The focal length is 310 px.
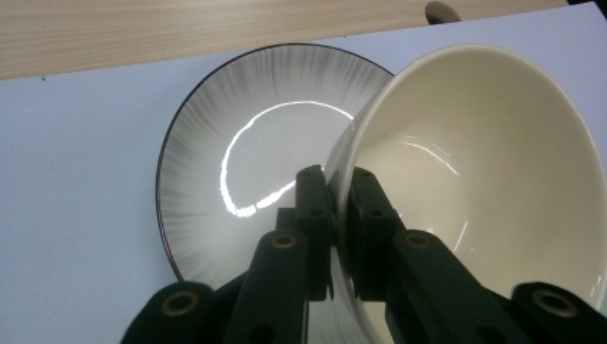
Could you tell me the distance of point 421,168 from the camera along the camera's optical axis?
0.168 meters

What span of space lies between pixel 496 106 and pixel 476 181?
4.6 centimetres

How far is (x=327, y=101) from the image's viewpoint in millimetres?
206

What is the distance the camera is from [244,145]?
183 mm

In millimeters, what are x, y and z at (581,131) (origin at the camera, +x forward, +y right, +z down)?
(108, 98, -14)

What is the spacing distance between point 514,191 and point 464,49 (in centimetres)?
7.9

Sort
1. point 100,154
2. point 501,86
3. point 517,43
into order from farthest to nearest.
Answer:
point 517,43 → point 100,154 → point 501,86

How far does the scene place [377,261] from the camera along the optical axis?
0.251 feet

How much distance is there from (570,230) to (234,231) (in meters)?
0.148

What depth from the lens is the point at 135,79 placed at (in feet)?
0.600

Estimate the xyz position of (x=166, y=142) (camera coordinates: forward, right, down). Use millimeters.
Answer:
(149, -66, -14)

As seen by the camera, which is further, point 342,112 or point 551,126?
point 342,112

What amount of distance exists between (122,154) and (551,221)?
20.6 cm

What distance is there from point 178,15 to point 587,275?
27.3 cm

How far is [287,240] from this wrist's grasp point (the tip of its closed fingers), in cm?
4.4

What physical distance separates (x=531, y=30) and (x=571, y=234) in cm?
30.6

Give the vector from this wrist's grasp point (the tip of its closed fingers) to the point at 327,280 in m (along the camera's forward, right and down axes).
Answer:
(-0.035, -0.004, 0.020)

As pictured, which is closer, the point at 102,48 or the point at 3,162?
the point at 3,162

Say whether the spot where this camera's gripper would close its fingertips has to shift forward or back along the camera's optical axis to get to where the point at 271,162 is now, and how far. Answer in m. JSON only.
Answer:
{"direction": "forward", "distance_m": 0.075}

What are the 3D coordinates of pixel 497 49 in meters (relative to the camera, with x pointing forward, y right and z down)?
(0.098, 0.062, -0.039)

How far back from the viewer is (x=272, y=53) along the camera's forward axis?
18.3 centimetres

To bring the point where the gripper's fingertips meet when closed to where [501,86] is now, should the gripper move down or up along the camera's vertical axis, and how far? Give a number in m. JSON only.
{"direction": "up", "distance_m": 0.039}

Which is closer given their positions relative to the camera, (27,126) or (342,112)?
(27,126)

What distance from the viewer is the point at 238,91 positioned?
17.8cm

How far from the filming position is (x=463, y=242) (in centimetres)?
16.1

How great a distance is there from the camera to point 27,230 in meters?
0.147

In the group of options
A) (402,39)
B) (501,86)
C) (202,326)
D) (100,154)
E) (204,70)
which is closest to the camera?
(202,326)
